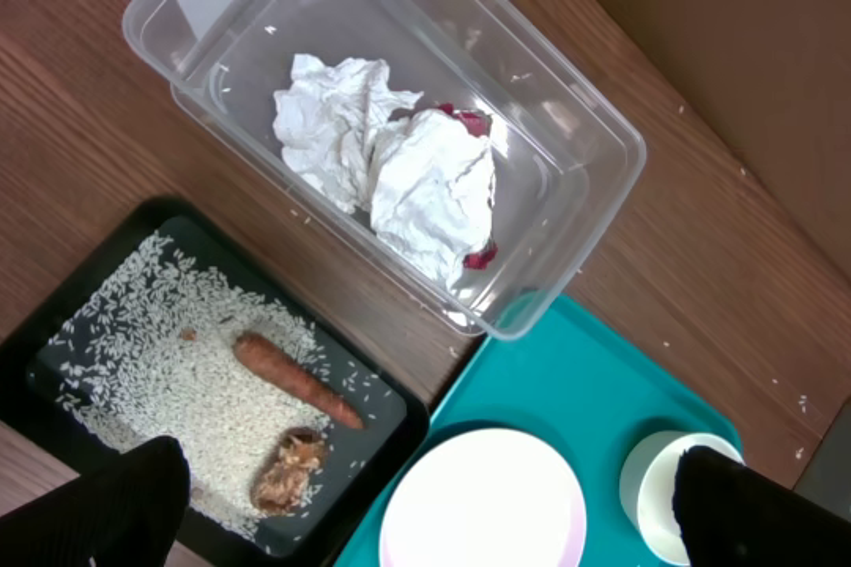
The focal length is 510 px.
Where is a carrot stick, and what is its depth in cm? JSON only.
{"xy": [262, 356], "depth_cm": 38.4}
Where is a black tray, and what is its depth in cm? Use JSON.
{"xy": [16, 377], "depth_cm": 36.2}
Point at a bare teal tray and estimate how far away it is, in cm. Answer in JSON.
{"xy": [566, 385], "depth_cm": 47.4}
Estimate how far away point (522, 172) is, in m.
0.459
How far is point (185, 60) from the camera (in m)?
0.370
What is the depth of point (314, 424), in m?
0.414
